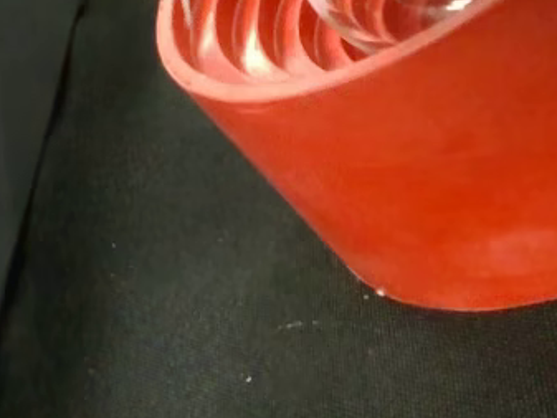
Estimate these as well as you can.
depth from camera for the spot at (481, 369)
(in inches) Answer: About 5.7 in from the camera.
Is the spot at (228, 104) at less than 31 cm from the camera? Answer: yes
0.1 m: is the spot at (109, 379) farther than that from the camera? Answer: yes
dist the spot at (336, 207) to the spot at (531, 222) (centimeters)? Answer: Looks like 2.8 cm.
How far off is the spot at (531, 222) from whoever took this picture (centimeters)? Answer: Its depth is about 13.4 cm.
